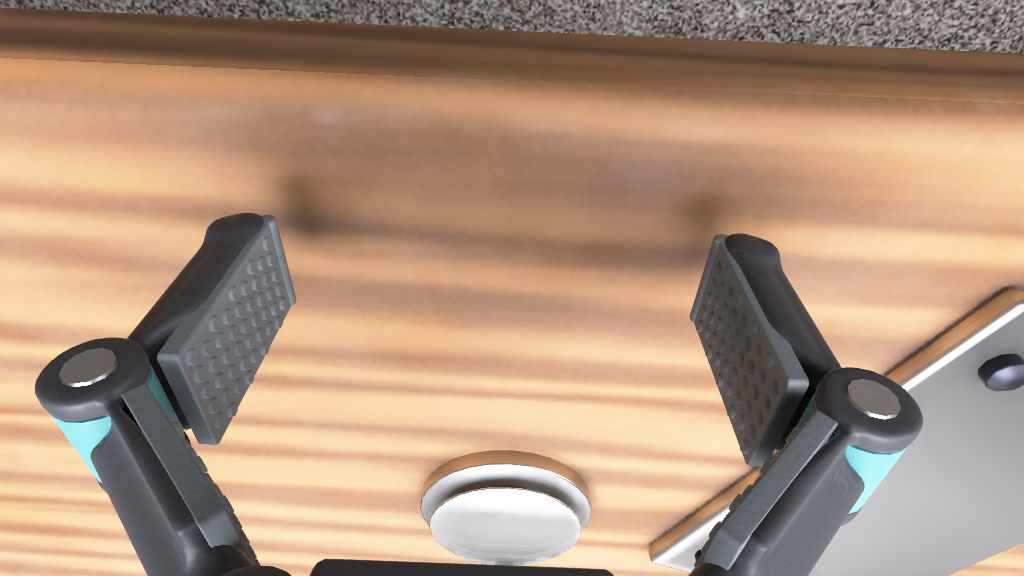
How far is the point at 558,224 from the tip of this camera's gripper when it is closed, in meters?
0.02

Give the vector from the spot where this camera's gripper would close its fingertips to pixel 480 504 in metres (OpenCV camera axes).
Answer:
(-0.007, 0.084, 0.076)

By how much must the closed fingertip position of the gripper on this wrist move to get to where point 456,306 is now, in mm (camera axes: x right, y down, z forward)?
(-12, 11, 32)

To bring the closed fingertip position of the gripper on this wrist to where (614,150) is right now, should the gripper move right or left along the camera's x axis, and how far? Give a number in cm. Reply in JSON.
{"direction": "right", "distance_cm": 2.8}

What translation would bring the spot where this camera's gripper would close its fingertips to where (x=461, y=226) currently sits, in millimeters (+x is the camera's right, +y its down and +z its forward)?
(-9, -11, 14)

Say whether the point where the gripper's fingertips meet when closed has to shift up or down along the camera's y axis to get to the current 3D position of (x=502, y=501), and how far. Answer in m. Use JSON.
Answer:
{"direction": "down", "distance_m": 0.083}

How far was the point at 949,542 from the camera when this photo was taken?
0.760 ft

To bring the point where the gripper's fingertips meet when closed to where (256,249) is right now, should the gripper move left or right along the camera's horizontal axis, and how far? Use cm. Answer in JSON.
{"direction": "left", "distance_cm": 4.9}

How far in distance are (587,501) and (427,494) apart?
0.06m

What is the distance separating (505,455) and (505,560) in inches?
2.34

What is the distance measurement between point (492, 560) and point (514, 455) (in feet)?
0.20

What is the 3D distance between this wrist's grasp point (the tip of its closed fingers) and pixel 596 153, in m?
0.04

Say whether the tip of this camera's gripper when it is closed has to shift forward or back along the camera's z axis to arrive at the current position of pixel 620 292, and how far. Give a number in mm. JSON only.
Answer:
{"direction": "forward", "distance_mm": 27}

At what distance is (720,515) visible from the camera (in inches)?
8.81

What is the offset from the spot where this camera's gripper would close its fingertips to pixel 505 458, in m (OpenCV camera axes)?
(0.002, 0.067, 0.074)

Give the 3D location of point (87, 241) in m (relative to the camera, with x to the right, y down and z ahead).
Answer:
(-0.114, -0.013, 0.156)

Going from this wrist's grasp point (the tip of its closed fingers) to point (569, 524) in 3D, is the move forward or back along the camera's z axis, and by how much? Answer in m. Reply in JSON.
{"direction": "forward", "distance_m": 0.084}

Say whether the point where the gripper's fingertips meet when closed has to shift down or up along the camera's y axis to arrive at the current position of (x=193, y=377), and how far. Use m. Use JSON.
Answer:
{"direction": "down", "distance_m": 0.020}

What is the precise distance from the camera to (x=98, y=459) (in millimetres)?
88

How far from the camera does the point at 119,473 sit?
0.278 feet
